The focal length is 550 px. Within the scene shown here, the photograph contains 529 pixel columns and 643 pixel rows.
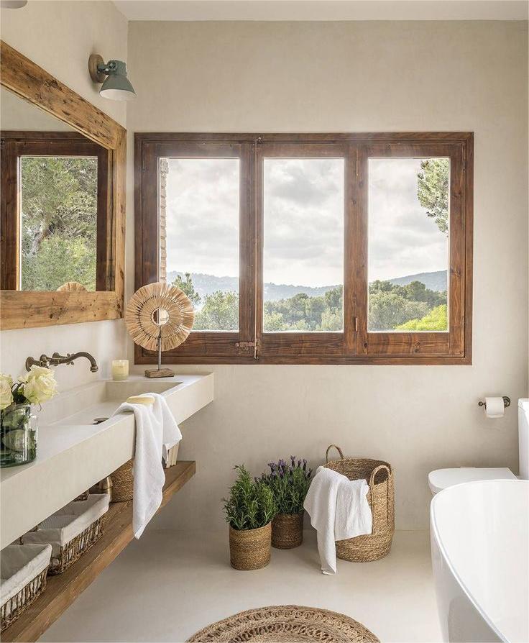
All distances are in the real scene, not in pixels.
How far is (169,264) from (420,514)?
6.65ft

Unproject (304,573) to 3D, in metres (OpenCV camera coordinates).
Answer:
(0.19, 1.22, 2.69)

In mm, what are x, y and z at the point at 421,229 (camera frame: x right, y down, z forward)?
(893, -521, 3143)

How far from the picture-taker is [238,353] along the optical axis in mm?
3170

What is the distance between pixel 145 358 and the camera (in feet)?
10.5

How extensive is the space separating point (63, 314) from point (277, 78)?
1782 millimetres

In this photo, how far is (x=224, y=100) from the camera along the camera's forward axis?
3.13 m

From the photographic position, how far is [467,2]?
9.49 feet

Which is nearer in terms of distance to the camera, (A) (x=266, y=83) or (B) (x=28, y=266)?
(B) (x=28, y=266)

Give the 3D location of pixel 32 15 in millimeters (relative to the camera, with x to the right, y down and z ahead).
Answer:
(-916, -1208, 2184)

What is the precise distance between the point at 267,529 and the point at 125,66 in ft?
7.84

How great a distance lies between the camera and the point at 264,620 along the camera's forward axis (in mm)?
2281

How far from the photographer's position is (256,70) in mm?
3117

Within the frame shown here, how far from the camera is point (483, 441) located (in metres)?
3.12

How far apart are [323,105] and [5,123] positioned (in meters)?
1.76

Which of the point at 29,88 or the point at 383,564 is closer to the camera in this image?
the point at 29,88

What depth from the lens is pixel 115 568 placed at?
2748mm

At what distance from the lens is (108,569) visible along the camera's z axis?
2.73 meters

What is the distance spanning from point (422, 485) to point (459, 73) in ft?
7.62

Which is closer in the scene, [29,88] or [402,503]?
[29,88]

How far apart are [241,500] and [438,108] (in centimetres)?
238
